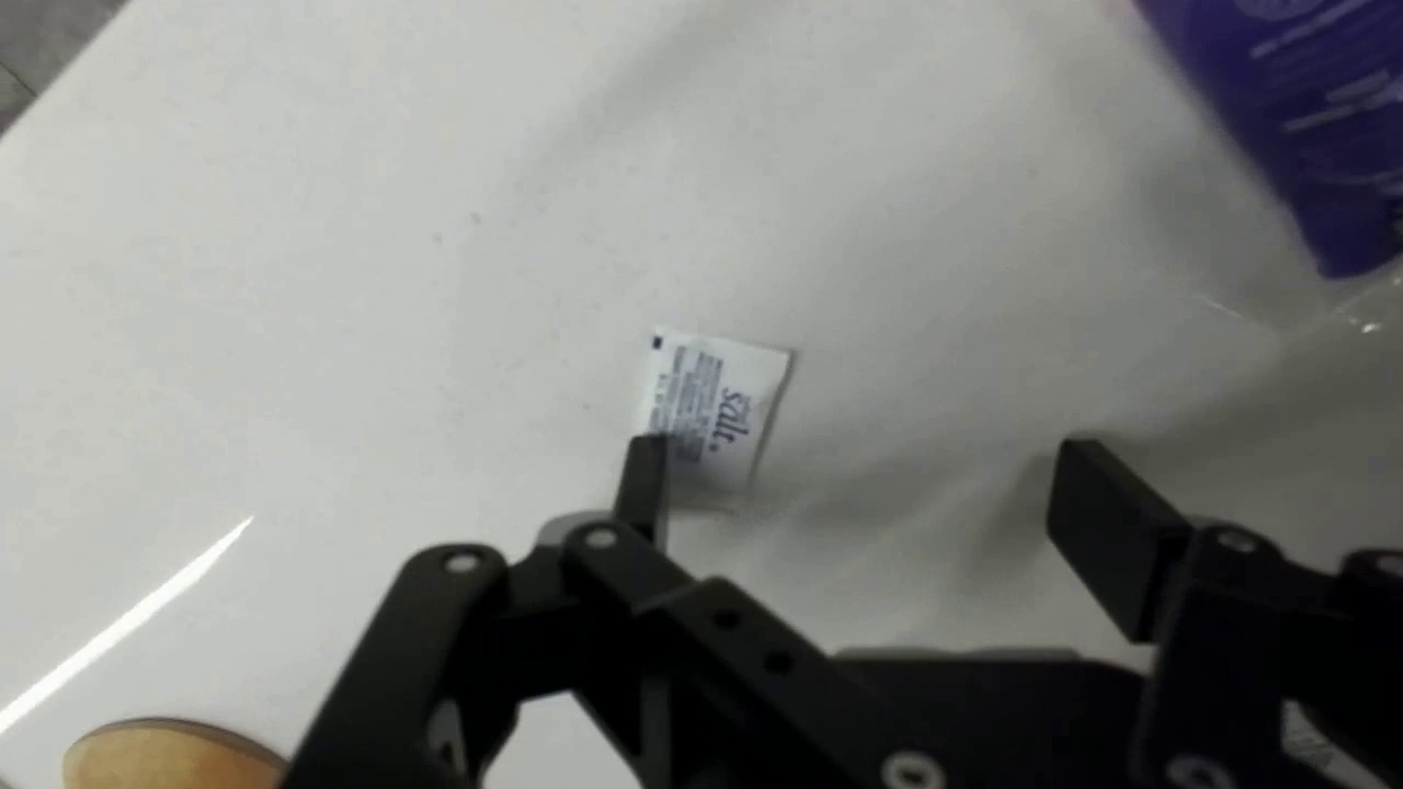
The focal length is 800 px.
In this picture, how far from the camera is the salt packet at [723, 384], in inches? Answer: 6.1 in
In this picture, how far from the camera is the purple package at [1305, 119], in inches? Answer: 4.8 in
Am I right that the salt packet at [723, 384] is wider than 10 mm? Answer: yes
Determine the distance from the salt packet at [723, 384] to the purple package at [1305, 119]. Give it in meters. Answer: 0.101 m
